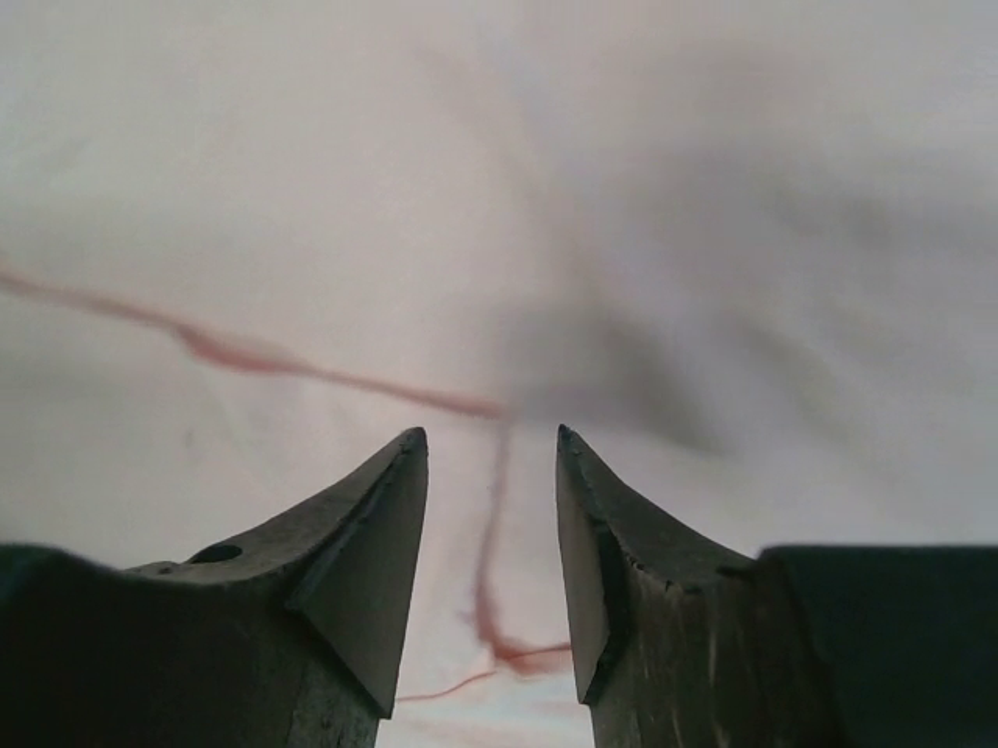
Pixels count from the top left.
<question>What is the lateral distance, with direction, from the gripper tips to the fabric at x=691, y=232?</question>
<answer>I'd say 5.9 centimetres right.</answer>
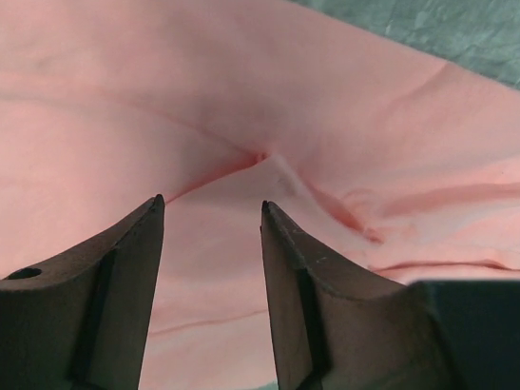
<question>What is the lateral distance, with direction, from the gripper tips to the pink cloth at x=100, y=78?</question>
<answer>I'd say 4.9 centimetres left.</answer>
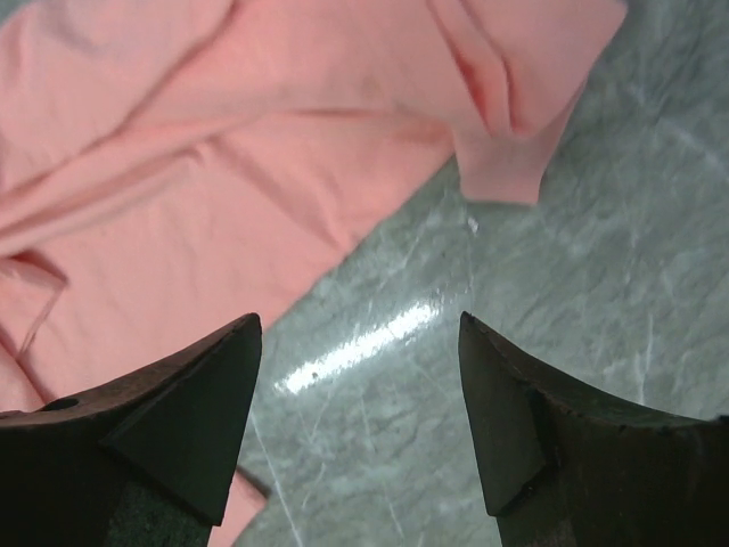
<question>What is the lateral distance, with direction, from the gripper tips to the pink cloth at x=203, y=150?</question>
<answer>I'd say 8.7 centimetres left.</answer>
